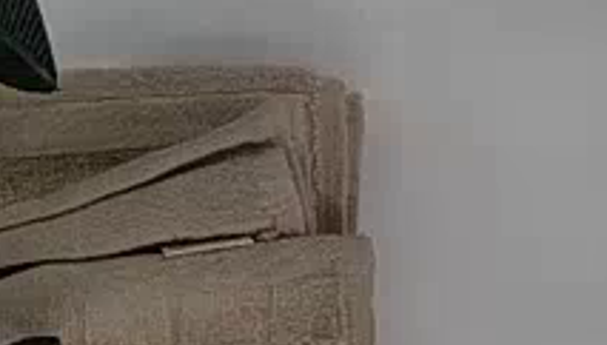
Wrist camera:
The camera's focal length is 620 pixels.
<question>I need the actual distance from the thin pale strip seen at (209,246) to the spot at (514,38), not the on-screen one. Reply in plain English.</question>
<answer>The thin pale strip seen at (209,246) and the spot at (514,38) are 155 millimeters apart.</answer>
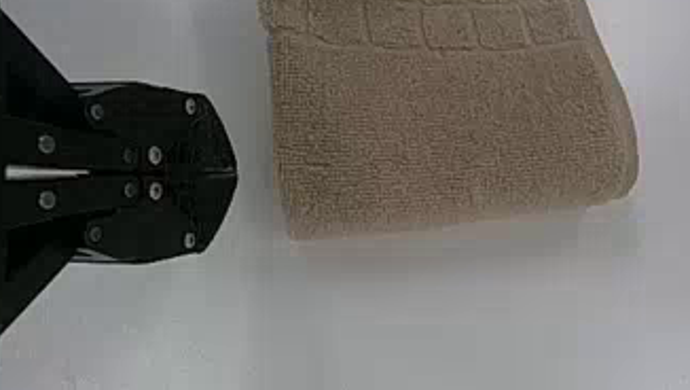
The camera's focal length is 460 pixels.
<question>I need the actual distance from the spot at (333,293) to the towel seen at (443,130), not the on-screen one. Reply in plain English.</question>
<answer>The spot at (333,293) and the towel seen at (443,130) are 99 millimeters apart.</answer>
